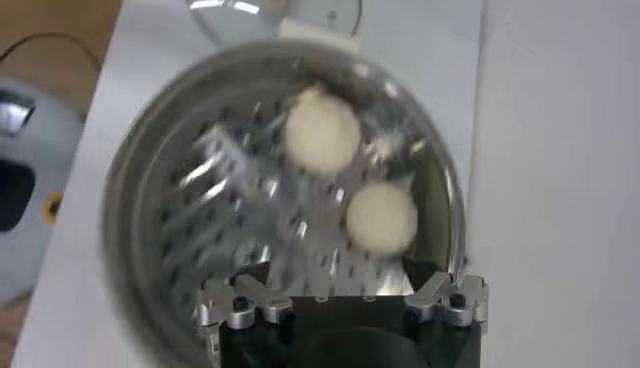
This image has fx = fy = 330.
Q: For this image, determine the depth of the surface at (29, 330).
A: Approximately 37.5 centimeters.
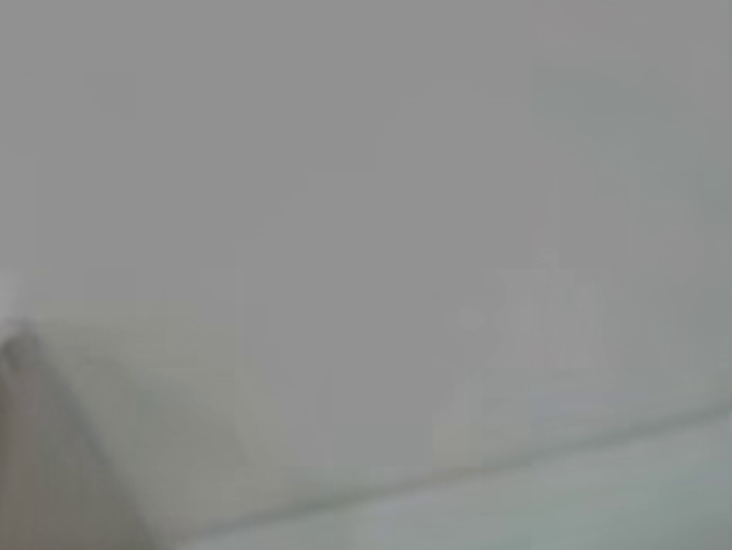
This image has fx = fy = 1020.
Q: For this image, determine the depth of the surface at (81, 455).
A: Approximately 78.0 centimeters.
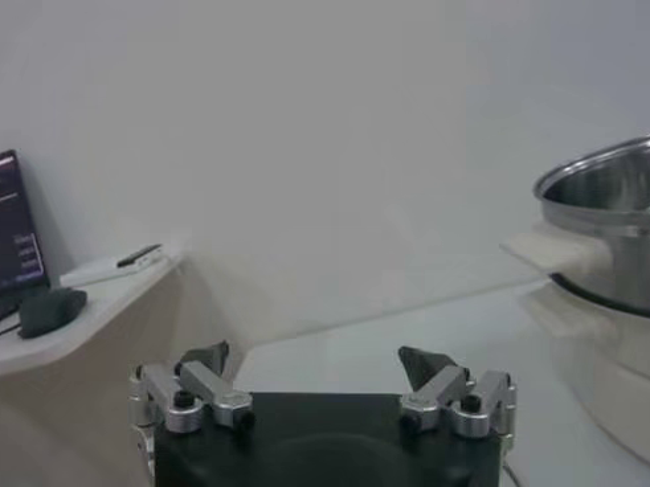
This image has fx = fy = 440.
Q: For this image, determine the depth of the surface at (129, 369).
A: Approximately 84.0 centimeters.
